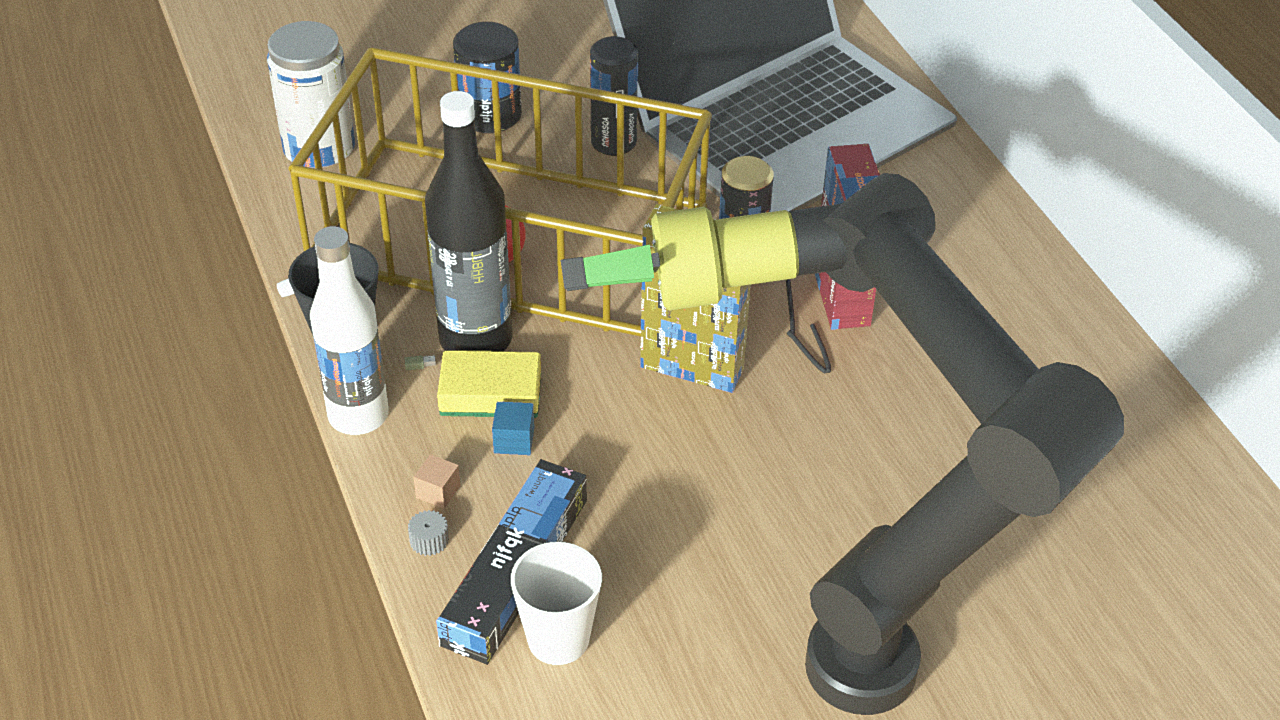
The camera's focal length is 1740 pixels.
How far is the bottle at 346,340 from where the picture was taken? -> It's 1.61 m away.
What's the camera depth reading for the box at 491,571? -> It's about 1.54 m away.
Give me the range from the camera to pixel 560,315. -> 1.80 m from the camera.
Estimate the distance from the camera to pixel 750,115. -> Pixel 750,115 sits about 2.04 m away.
Can you tell how far pixel 955,265 is from the camera? -> It's 1.88 m away.
The can at 616,78 — depth? -> The depth is 1.92 m.
Which one is less deep in the scene, pixel 382,212 or pixel 947,301? -> Pixel 947,301 is nearer the lens.
How far from pixel 947,301 is the bottle at 346,340? -> About 0.58 m.
